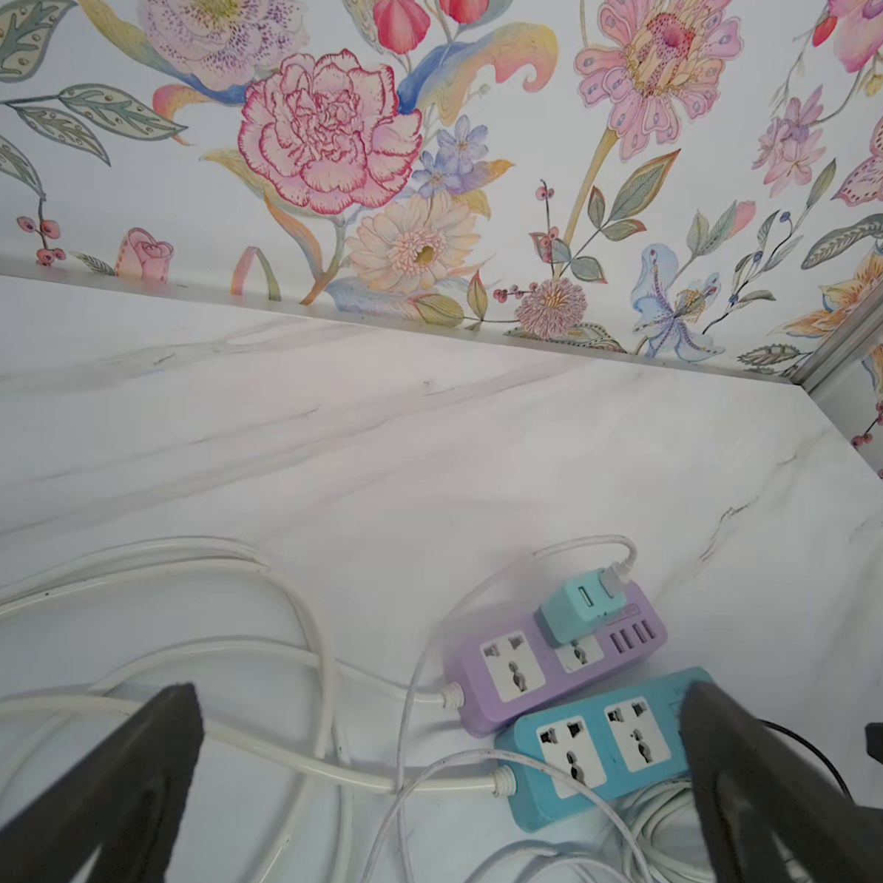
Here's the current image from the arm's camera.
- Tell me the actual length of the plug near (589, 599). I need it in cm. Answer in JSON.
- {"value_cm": 5.5}
